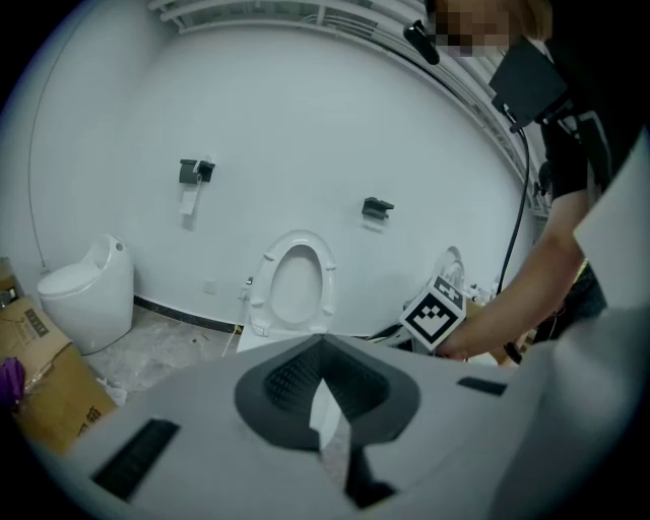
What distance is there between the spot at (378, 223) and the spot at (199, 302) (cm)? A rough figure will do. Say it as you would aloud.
One hundred thirty-six centimetres.
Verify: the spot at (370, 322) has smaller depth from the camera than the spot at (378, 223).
No.
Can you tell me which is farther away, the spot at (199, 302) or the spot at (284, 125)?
The spot at (199, 302).
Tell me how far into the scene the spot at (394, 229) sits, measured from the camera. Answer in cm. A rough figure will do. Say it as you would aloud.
One hundred four centimetres.
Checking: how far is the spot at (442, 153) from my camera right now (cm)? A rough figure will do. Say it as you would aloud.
Ninety-eight centimetres.
